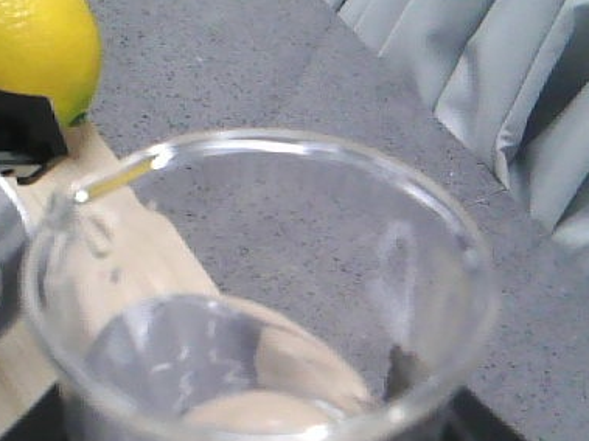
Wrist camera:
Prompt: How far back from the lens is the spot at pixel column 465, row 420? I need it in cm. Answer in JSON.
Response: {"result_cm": 9.3}

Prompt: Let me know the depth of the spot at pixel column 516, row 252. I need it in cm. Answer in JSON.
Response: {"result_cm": 50.4}

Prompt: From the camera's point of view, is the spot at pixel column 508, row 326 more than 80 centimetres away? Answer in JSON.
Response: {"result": false}

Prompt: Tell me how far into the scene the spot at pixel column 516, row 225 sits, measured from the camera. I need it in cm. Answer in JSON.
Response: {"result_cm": 53.0}

